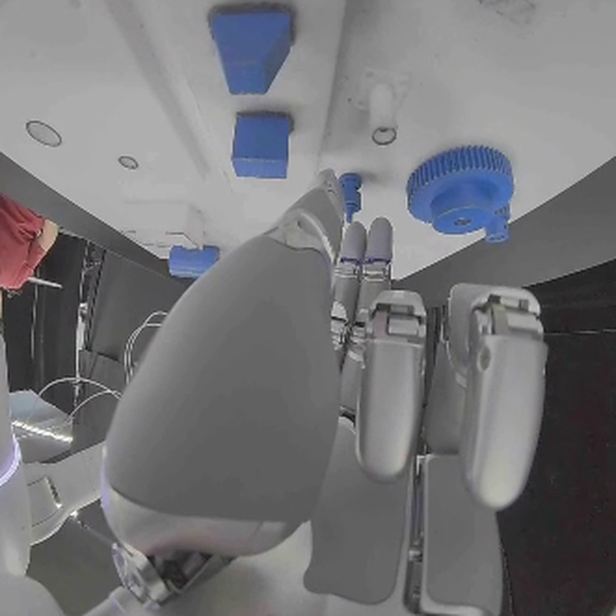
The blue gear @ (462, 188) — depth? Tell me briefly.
About 10.9 cm from the camera.
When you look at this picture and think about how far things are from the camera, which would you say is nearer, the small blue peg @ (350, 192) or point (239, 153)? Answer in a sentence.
Point (239, 153) is nearer.
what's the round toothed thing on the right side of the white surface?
It's a blue gear.
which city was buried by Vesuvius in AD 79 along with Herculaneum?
Pompeii was buried in that eruption.
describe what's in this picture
A grey and silver robot hand reaches over a white surface holding several blue parts, including a gear and some blocks, with cables and part of a person in red visible at the left.
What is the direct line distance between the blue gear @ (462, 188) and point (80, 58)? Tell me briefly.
Roughly 16.9 cm in a straight line.
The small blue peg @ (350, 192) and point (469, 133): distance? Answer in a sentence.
That's roughly 6.4 cm.
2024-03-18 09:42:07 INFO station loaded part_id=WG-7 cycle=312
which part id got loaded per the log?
The part id is WG-7.
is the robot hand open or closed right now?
It's partly closed, with two fingers curled in and the thumb and other fingers extended.
